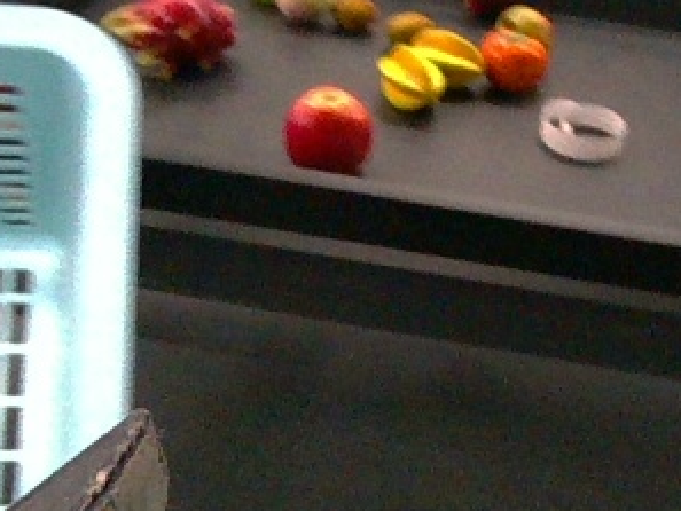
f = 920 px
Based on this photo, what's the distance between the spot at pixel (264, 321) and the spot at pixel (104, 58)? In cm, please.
about 41.6 centimetres

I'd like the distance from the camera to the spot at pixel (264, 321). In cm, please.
about 76.5 centimetres

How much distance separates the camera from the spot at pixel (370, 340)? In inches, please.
about 29.6 inches

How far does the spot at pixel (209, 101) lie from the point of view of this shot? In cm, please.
about 106.5 centimetres

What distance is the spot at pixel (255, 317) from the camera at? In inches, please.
about 30.3 inches

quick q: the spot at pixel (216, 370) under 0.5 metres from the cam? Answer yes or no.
no

